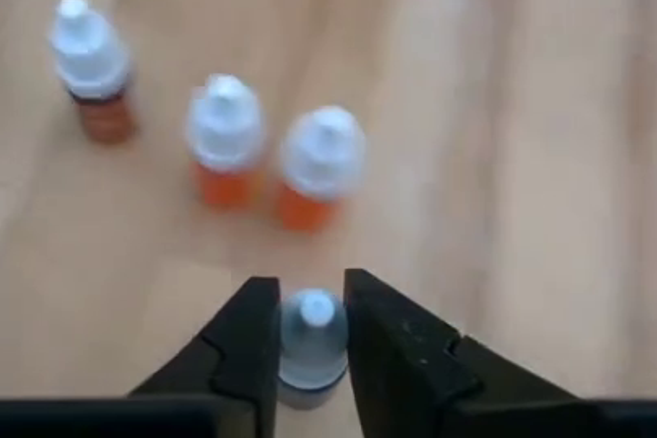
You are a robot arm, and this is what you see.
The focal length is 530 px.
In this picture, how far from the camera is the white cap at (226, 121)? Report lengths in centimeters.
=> The depth is 11.9 centimeters.
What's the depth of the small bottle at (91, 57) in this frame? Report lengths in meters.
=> 0.127 meters from the camera.
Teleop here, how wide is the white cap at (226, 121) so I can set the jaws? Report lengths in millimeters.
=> Just about 18 millimeters.
